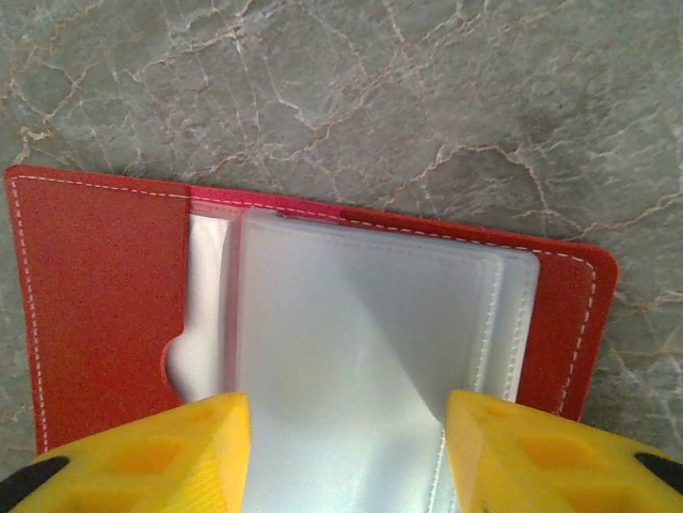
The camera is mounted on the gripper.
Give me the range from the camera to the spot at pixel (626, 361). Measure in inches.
3 inches
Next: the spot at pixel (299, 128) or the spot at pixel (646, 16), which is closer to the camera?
the spot at pixel (646, 16)
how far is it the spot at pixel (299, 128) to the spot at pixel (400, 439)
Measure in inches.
3 inches
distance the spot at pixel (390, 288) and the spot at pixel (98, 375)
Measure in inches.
4 inches
